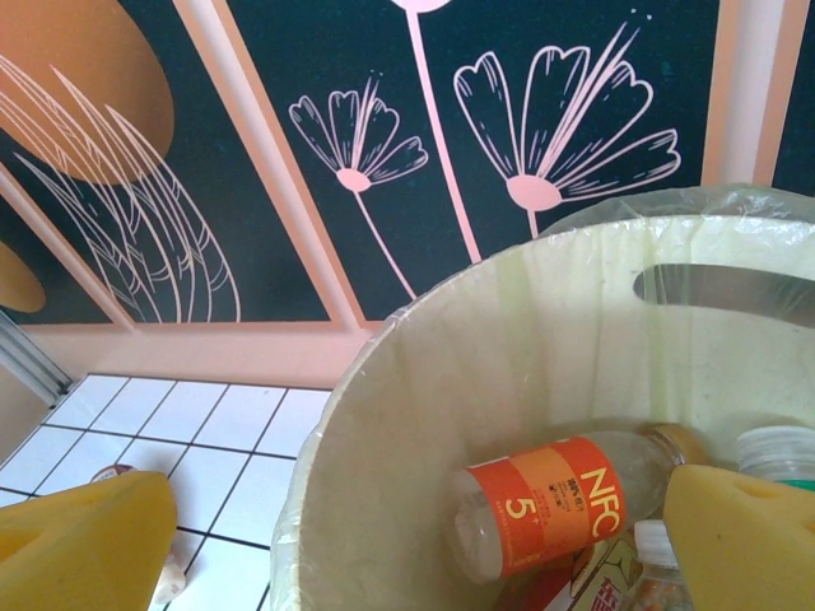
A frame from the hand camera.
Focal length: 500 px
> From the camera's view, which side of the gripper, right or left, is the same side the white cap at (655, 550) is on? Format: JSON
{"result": "right"}
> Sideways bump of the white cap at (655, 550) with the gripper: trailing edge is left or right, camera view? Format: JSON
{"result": "left"}
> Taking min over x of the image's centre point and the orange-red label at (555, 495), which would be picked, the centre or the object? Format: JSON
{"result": "the centre"}
